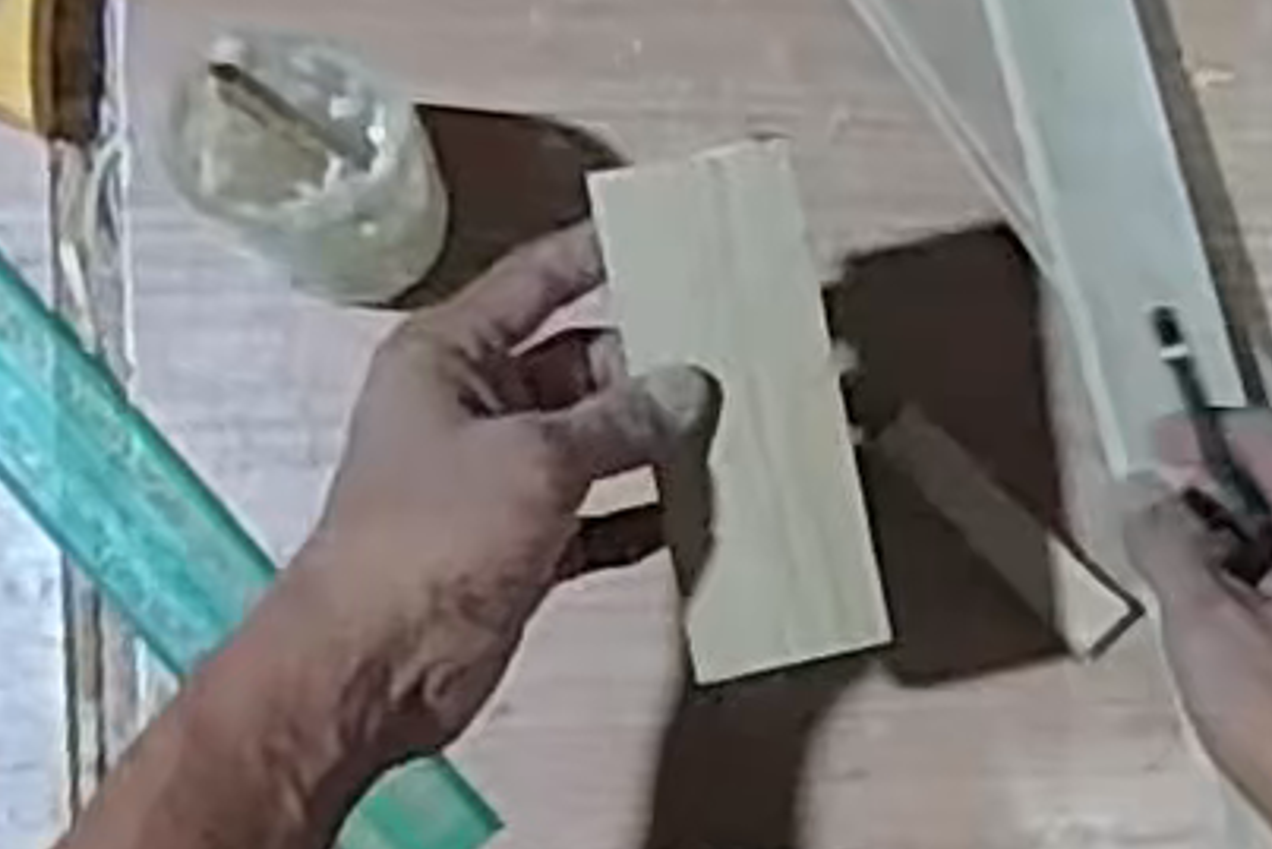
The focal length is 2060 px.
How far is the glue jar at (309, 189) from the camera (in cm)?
60.6
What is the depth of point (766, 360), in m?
0.544
